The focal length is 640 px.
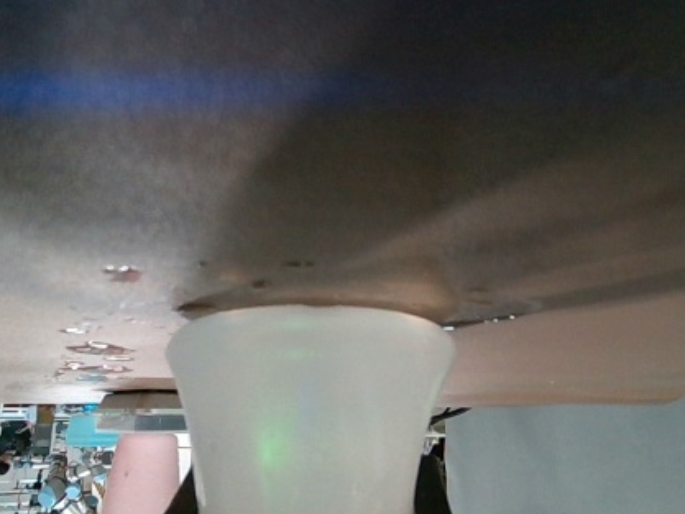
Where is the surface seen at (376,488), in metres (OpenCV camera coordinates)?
(0.007, 0.045, 0.123)

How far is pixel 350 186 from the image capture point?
0.064 metres

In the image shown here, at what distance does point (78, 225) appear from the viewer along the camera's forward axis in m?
0.077

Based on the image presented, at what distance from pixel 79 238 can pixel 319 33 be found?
5.4cm

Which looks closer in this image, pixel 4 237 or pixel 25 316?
pixel 4 237

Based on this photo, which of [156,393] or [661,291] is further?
[156,393]

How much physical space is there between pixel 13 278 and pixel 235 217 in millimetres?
52

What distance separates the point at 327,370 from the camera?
12.3 cm

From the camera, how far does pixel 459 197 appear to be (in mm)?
66

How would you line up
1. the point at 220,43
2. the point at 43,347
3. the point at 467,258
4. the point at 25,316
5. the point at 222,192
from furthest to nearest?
the point at 43,347, the point at 25,316, the point at 467,258, the point at 222,192, the point at 220,43

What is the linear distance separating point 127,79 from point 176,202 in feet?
0.083

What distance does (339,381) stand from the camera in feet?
0.403

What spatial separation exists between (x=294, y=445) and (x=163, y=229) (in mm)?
59

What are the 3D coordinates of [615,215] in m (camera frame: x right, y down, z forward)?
(0.031, -0.005, 0.071)

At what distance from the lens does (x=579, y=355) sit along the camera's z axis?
8.67 inches

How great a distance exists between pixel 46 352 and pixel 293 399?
15.3cm

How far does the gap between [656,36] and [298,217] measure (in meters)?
0.043

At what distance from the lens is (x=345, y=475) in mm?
121

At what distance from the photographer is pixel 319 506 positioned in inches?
4.70

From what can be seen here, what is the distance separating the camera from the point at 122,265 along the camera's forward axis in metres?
0.096

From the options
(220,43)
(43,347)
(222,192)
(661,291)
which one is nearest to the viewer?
(220,43)

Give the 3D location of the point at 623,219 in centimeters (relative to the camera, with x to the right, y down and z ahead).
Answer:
(3.2, -0.4, 7.2)

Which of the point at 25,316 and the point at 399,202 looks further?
the point at 25,316
